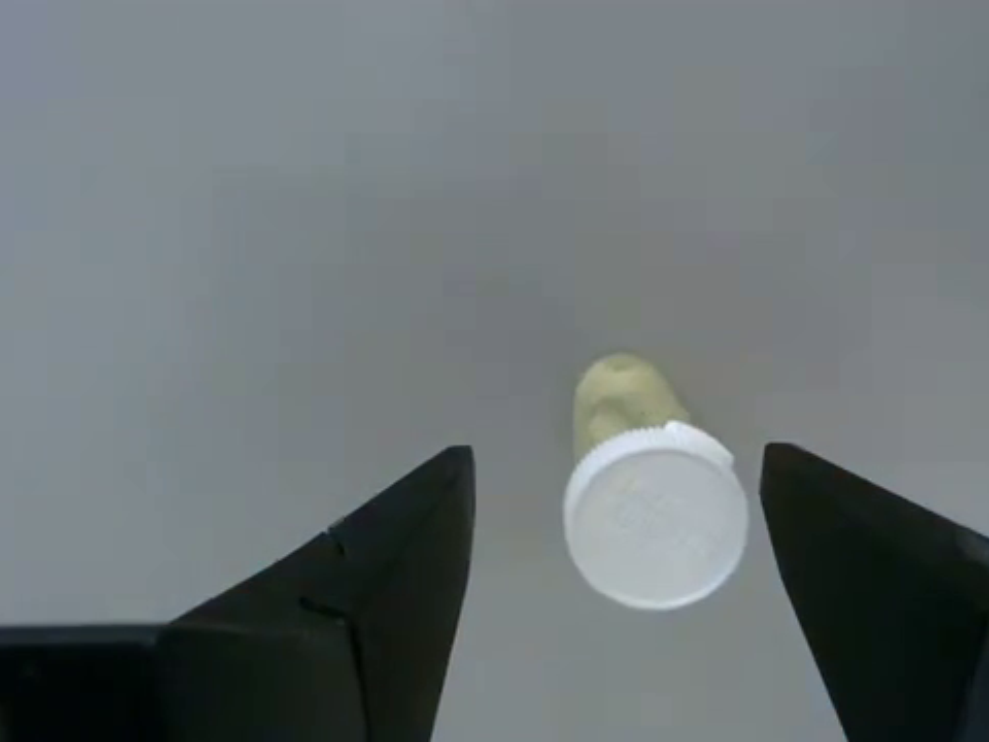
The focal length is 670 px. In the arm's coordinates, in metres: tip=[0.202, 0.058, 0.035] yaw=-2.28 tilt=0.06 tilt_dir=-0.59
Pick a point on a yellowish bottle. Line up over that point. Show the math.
Yellowish bottle: pixel (641, 489)
Going straight down, the gripper lands at: (639, 486)
Gap right in the image ≈ -0.001 m
Gap up in the image ≈ 0.007 m
Image right, in the arm's axes = (cos(yaw), sin(yaw)) = (cos(-2.28), sin(-2.28)) = (-0.651, -0.759)
Image up, in the arm's axes = (-sin(yaw), cos(yaw)) = (0.759, -0.651)
Move = gap right · image right + gap up · image up = -0.001 · (-0.651, -0.759) + 0.007 · (0.759, -0.651) = (0.006, -0.004) m
Target = tip + move = (0.202, 0.058) + (0.006, -0.004) = (0.208, 0.054) m
Length of the move = √(0.006² + (-0.004)²) = 0.007 m
Already lined up (within 0.02 m)? 0.007 < 0.02, so yes
